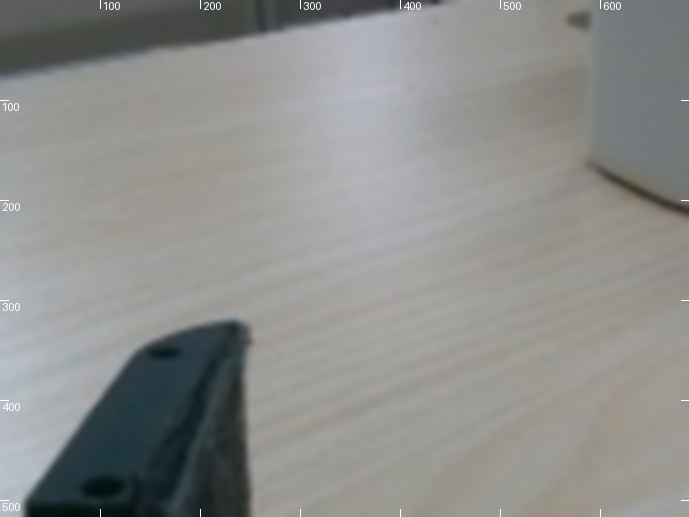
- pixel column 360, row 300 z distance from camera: 0.266 metres
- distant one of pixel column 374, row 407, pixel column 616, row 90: Pixel column 616, row 90
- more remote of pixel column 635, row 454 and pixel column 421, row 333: Pixel column 421, row 333
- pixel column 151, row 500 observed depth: 0.073 metres
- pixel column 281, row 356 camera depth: 0.244 metres
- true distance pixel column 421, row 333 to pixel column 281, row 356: 0.035 metres
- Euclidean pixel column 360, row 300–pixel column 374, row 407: 0.048 metres
